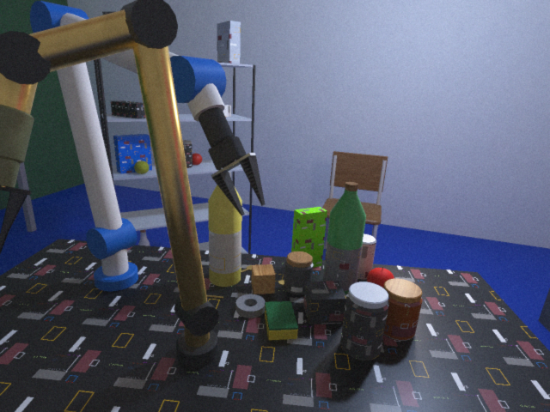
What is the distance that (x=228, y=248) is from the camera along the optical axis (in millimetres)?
926

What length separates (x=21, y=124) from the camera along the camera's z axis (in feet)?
1.492

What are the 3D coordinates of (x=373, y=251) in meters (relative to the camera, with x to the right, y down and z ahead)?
(0.279, 0.130, 1.002)

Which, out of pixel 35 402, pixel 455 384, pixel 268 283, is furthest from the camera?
pixel 268 283

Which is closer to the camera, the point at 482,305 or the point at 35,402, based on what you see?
the point at 35,402

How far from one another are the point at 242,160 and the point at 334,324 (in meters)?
0.456

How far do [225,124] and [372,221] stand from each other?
1998 mm

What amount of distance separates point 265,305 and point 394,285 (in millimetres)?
302

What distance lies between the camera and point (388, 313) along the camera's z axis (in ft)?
2.544

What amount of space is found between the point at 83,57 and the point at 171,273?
2.192 ft

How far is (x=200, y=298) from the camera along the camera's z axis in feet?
2.163

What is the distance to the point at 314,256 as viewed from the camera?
107.2 cm

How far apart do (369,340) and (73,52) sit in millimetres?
693

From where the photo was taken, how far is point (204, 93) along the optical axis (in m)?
0.645

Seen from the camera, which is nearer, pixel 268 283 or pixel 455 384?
pixel 455 384

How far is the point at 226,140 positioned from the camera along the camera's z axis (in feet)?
2.117

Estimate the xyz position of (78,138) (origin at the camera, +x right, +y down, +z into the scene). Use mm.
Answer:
(-460, -158, 827)

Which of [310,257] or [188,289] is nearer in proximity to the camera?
[188,289]

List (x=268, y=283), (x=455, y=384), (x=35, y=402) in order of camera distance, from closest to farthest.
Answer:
(x=35, y=402) → (x=455, y=384) → (x=268, y=283)

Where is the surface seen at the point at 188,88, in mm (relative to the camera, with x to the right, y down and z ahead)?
(-155, -210, 633)

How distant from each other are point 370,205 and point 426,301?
1.911 metres

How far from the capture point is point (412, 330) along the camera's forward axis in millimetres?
781

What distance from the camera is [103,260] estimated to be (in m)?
0.910
